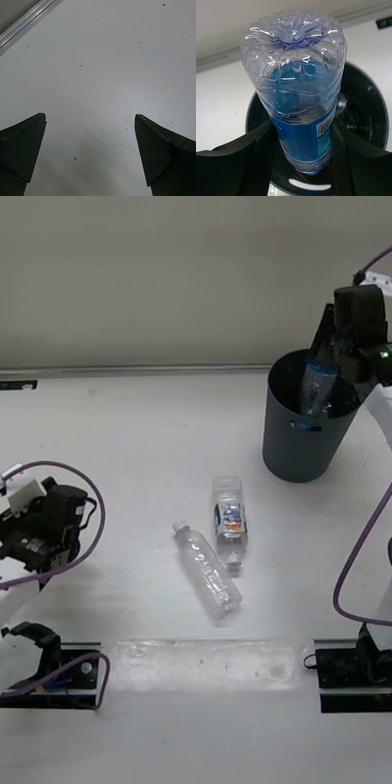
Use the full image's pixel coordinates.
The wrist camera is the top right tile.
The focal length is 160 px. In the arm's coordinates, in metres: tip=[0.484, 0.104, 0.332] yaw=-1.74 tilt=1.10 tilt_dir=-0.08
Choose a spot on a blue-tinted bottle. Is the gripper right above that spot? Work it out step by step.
Blue-tinted bottle: pixel (297, 79)
Spot straight below the gripper: (304, 119)
Offset right in the image ~ 0.009 m (measured parallel to the ground, though from here the point appears left of the landing spot)
Offset up in the image ~ 0.016 m
Image right, in the arm's axes = (cos(yaw), sin(yaw)) = (cos(-1.74), sin(-1.74)) = (-0.168, -0.986)
Image up, in the arm's axes = (-sin(yaw), cos(yaw)) = (0.986, -0.168)
Move = offset right * image right + offset up * image up = 0.009 * (-0.168, -0.986) + 0.016 * (0.986, -0.168) = (0.014, -0.012) m
New position = tip + move = (0.484, 0.104) + (0.014, -0.012) = (0.498, 0.092) m
Length of the move = sqrt(0.014**2 + (-0.012)**2) = 0.018 m
Lined up (within 0.02 m)? 0.018 < 0.02, so yes
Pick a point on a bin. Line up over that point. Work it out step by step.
Bin: pixel (373, 111)
Spot straight below the gripper: (304, 119)
Offset right in the image ~ 0.077 m
Offset up in the image ~ 0.018 m
Image right, in the arm's axes = (cos(yaw), sin(yaw)) = (cos(-1.74), sin(-1.74)) = (-0.168, -0.986)
Image up, in the arm's axes = (-sin(yaw), cos(yaw)) = (0.986, -0.168)
Move = offset right * image right + offset up * image up = 0.077 * (-0.168, -0.986) + 0.018 * (0.986, -0.168) = (0.005, -0.079) m
New position = tip + move = (0.484, 0.104) + (0.005, -0.079) = (0.489, 0.025) m
Length of the move = sqrt(0.005**2 + (-0.079)**2) = 0.079 m
Lined up before moving (within 0.02 m)? 0.079 >= 0.02, so no
